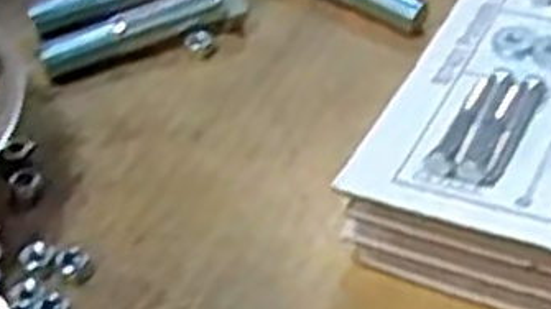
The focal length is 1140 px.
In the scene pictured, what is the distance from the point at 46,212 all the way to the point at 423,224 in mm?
204

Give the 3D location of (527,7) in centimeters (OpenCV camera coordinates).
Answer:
(13.9, -8.1, 62.6)

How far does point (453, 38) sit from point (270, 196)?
0.133 metres

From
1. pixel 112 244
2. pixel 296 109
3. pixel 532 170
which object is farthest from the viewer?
pixel 296 109

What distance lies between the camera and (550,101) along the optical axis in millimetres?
560

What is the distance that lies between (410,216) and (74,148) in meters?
0.211

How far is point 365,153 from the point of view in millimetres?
543

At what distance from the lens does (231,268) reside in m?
0.560

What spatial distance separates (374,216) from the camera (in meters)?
0.525

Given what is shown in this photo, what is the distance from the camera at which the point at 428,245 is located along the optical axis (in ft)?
1.712

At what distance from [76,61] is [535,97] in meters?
0.269

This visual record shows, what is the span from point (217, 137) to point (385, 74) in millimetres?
109

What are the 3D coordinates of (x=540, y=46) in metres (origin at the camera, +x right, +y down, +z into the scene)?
(0.140, -0.057, 0.598)

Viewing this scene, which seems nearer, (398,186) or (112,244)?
(398,186)

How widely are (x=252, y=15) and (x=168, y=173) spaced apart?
14.6 centimetres

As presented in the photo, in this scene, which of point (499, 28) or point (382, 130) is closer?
point (382, 130)

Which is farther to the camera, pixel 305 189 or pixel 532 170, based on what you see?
pixel 305 189

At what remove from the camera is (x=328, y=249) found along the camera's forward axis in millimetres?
564

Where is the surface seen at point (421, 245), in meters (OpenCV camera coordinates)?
(0.067, 0.042, 0.523)

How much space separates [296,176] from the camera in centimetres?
60.8

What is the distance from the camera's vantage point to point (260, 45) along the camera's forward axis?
0.701m

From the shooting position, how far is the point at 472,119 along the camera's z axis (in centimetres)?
54.1

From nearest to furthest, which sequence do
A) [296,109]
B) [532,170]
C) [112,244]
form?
[532,170] → [112,244] → [296,109]
